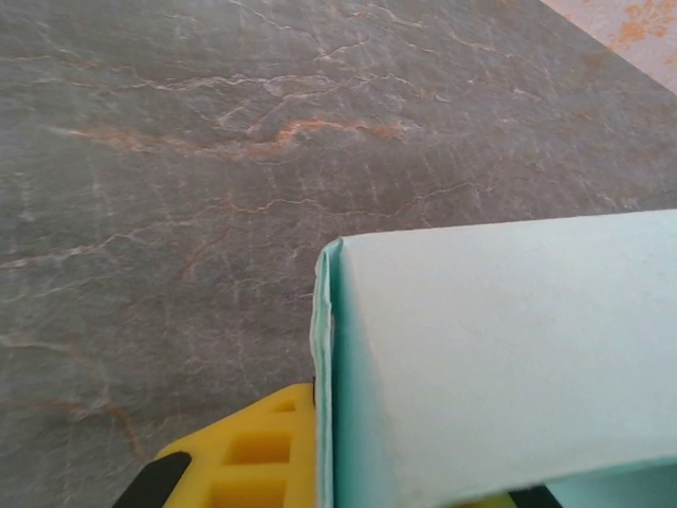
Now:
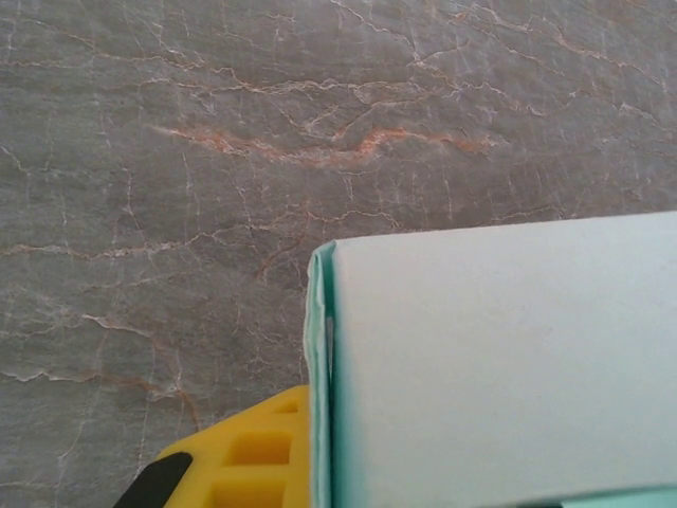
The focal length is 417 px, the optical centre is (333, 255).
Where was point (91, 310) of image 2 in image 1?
out of view
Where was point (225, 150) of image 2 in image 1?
[134, 148]
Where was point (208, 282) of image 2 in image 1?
[129, 284]
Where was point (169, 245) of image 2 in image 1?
[80, 249]
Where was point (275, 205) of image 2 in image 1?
[195, 200]
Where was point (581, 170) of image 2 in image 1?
[489, 148]
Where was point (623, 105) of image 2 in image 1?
[516, 90]
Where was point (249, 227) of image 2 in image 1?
[168, 223]
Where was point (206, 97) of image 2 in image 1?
[107, 96]
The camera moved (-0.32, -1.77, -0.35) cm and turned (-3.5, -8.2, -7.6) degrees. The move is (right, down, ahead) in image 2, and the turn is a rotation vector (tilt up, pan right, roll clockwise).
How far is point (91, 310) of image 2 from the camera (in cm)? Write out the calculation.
In image 1: out of view, so can't triangulate
Depth ≈ 14.6 cm
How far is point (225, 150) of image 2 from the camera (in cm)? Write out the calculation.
In image 1: (134, 148)
Lens distortion: small
With the camera's turn undone = (134, 148) rotated by (3.5, 8.2, 7.6) degrees = (217, 106)
Disparity in y = 106 - 150 = -44 px
Pixels from centre = 106 - 255 = -149 px
Depth = (focal length * move down - pixels from centre * move ahead) / disparity = (417 * (-1.77) - (-149) * (-0.35)) / (-44) = (-738.09 - 52.15) / (-44) = -790.24 / (-44) = 18.0 cm
